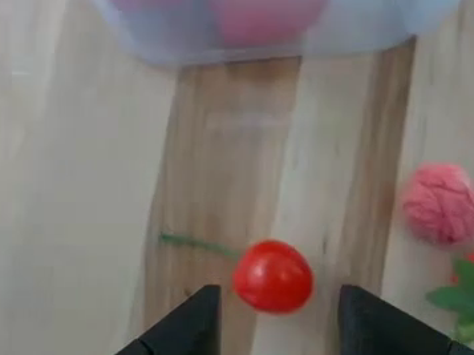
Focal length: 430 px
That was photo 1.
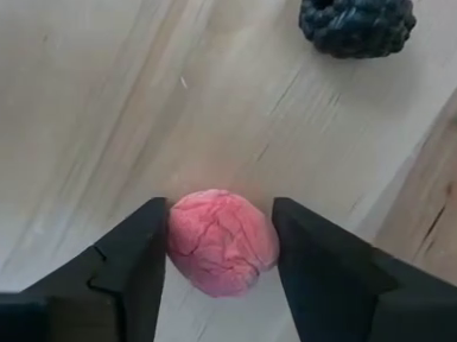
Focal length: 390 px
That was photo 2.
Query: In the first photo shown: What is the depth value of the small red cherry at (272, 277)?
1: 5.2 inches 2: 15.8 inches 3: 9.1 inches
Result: 1
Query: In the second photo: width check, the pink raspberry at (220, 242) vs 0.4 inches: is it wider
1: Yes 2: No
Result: 1
